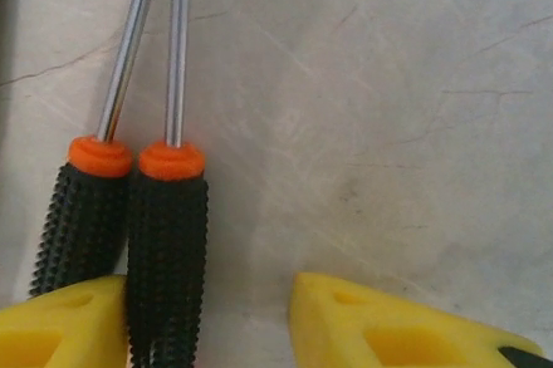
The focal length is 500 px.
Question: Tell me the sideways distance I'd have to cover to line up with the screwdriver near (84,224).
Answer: Something like 0.021 meters to the left.

